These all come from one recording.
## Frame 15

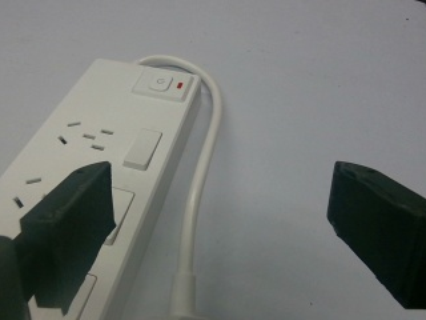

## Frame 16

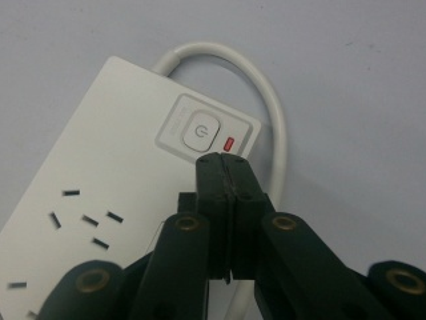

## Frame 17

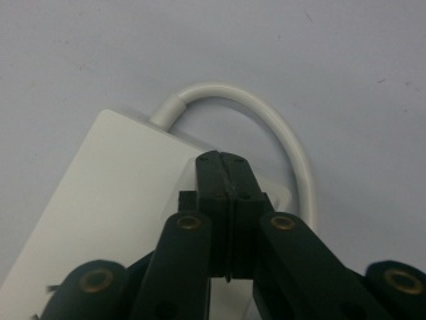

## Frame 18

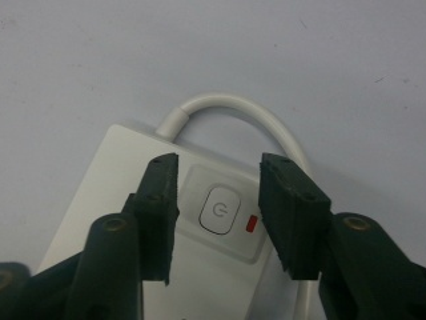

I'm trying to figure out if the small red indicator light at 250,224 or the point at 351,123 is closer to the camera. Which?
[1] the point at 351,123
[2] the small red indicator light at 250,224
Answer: [2] the small red indicator light at 250,224
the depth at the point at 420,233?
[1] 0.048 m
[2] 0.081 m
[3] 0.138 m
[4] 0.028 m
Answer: [3] 0.138 m
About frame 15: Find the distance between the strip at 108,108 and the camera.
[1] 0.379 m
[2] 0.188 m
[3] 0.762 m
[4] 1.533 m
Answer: [2] 0.188 m
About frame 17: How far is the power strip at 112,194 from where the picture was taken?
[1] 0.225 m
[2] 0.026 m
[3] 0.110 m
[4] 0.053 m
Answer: [3] 0.110 m
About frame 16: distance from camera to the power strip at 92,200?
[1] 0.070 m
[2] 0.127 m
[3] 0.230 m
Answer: [2] 0.127 m
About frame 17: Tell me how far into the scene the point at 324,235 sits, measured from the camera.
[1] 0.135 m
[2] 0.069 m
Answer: [1] 0.135 m
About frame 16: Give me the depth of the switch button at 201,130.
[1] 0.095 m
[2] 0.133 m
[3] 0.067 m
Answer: [2] 0.133 m
